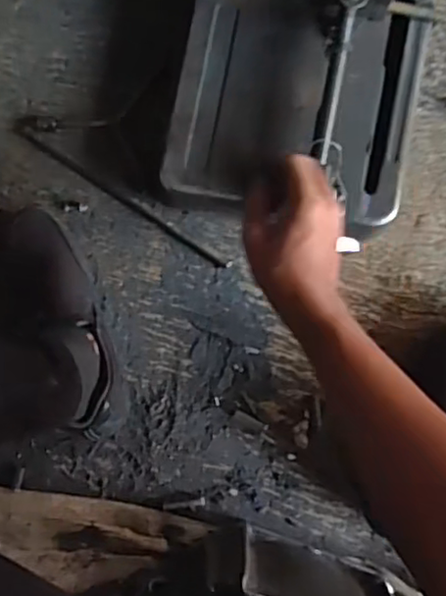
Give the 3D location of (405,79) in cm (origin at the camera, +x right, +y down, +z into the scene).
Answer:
(18.6, -22.5, 67.0)

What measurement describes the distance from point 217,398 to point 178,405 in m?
0.04

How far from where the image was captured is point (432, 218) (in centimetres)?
72.4

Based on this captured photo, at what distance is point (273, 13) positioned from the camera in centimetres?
67.8

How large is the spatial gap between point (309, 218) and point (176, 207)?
10.81 inches

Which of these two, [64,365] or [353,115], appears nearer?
[64,365]

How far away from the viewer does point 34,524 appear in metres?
0.68

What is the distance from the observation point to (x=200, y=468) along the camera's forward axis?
69.6cm

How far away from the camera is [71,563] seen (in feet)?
2.22

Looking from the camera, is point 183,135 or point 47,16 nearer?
point 183,135

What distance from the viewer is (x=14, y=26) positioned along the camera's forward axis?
2.450 feet

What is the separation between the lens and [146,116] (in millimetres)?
718

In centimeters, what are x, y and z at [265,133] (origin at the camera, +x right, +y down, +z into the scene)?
(4.3, -17.3, 66.7)

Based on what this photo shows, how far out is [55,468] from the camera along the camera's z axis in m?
0.70

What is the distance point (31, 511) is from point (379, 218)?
496 mm

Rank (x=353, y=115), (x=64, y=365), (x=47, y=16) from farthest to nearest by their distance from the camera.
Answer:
(x=47, y=16) > (x=353, y=115) > (x=64, y=365)

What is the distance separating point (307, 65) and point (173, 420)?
41.2 cm

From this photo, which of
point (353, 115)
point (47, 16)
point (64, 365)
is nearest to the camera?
point (64, 365)

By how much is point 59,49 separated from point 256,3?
24.2 cm

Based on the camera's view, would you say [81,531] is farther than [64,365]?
Yes

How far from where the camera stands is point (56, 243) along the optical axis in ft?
2.18

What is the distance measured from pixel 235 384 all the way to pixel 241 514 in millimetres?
144

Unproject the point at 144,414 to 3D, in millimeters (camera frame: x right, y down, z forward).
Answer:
(-91, 135, 704)
